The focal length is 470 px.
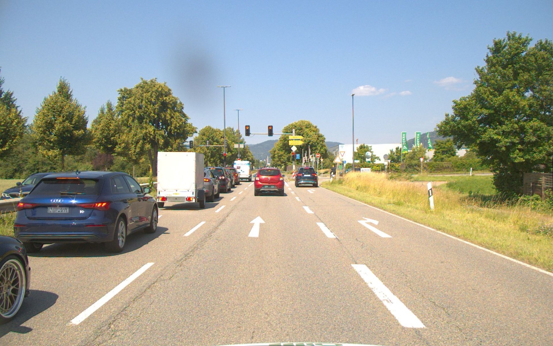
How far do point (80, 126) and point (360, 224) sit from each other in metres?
41.8

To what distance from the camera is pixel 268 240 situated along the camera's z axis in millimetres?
9974

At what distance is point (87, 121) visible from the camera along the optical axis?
48.5m

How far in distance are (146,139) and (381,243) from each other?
244 feet

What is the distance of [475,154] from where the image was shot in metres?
27.9

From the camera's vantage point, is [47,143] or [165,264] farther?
[47,143]

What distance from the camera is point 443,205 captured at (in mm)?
19329

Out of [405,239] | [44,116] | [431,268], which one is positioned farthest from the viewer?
[44,116]

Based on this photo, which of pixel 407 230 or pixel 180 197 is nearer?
pixel 407 230

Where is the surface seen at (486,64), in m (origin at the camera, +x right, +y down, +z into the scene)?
(11.78, -5.76, 26.59)

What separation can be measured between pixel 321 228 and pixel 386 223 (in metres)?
2.35

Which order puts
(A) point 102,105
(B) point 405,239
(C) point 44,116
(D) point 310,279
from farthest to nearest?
(A) point 102,105, (C) point 44,116, (B) point 405,239, (D) point 310,279

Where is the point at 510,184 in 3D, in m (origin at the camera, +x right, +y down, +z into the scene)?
(13.59, 0.82, 27.54)

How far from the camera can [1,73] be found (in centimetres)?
3598

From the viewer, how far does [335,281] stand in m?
6.47

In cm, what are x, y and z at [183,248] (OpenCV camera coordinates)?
(-188, 143, 898)

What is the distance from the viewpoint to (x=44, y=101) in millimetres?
47180

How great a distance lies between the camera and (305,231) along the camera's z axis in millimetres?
11509

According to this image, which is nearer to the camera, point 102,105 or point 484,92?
point 484,92

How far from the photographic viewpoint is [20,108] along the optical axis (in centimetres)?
3745

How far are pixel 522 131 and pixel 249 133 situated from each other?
41.9 meters

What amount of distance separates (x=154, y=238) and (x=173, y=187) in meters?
6.92

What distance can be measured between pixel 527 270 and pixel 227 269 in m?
4.63
